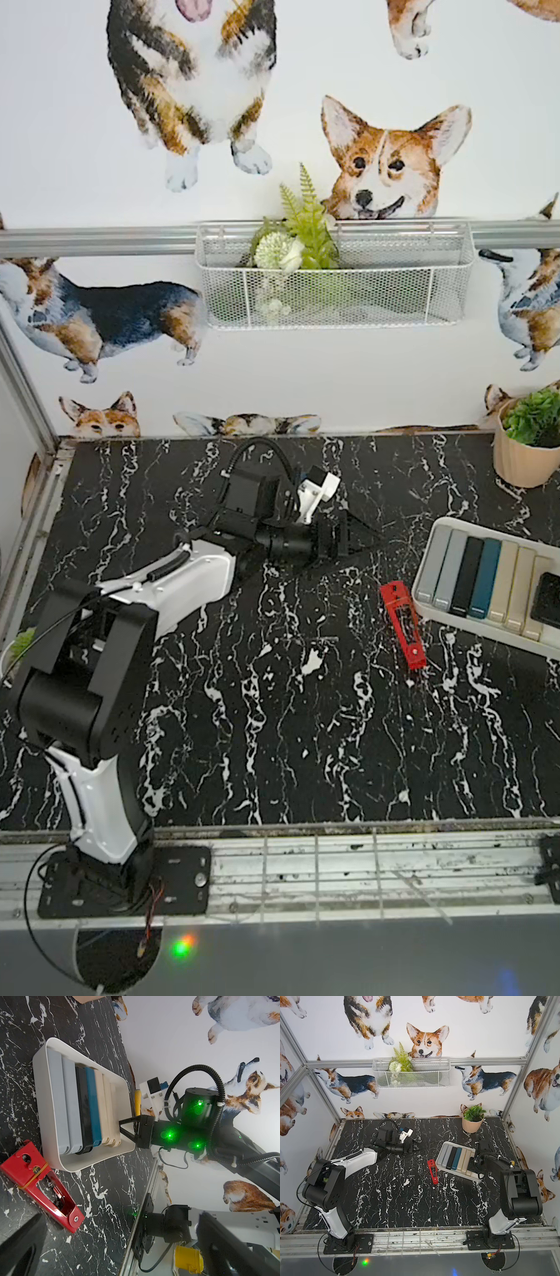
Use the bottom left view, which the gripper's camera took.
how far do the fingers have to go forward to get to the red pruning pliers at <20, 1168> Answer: 8.4cm.
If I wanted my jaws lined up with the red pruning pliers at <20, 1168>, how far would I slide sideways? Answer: 12.0cm left.
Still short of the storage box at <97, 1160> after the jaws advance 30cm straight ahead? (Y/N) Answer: N.
